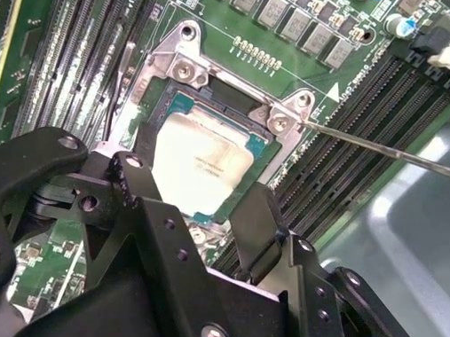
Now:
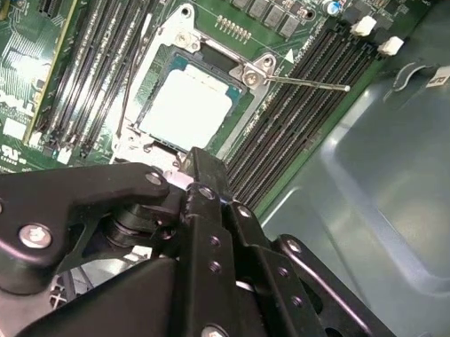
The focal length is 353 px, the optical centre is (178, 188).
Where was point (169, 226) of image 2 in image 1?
moved
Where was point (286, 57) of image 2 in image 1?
[329, 93]
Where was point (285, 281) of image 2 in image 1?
on the gripper
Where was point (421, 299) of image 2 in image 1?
out of view
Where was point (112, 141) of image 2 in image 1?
hidden
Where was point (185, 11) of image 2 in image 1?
[187, 30]
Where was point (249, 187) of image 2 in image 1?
hidden
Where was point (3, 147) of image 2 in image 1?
out of view
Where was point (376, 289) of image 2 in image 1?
out of view
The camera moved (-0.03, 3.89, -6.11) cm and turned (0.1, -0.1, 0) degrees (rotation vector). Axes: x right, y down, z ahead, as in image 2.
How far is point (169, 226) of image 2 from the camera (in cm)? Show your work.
In image 1: it moved, so can't triangulate
Depth by eye ≈ 11.7 cm
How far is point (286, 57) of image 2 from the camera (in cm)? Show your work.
In image 1: (329, 93)
Lens distortion: small
With the camera's turn undone = (329, 93) rotated by (-0.1, 0.1, 0) degrees = (330, 94)
Disparity in x = 330 − 286 = 44 px
Pixels from centre = 330 − 178 = 152 px
Depth = (focal length × move right − pixels from centre × move ahead) / disparity = (353 × (-0.03) − 152 × (-6.11)) / 44 = (-10.59 − (-928.72)) / 44 = 918.13 / 44 = 20.9 cm
